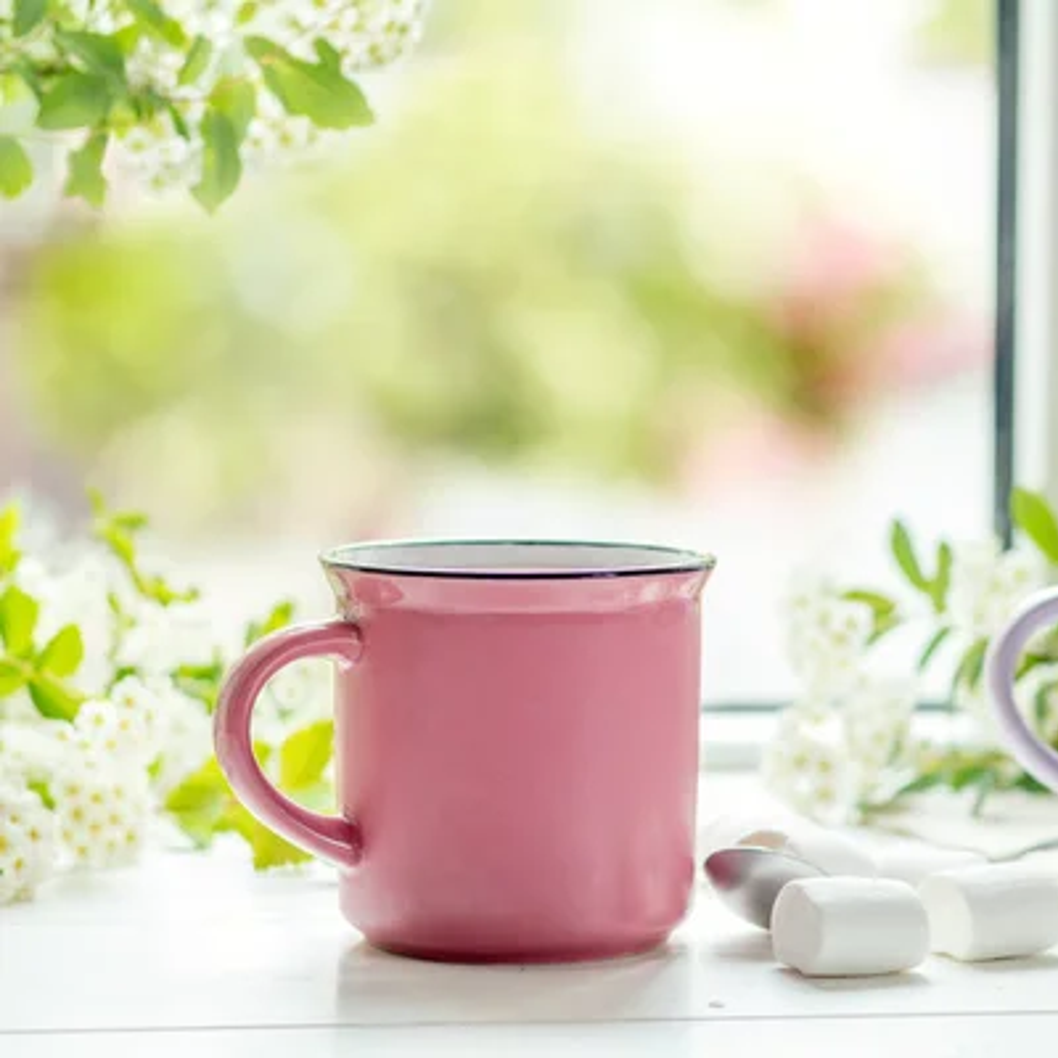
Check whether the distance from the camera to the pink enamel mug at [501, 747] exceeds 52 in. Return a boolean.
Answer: false
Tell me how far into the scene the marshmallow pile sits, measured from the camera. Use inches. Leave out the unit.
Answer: 26.4
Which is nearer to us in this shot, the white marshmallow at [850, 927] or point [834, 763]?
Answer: white marshmallow at [850, 927]
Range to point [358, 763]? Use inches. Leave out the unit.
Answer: 26.6
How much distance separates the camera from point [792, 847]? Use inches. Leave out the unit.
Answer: 28.3
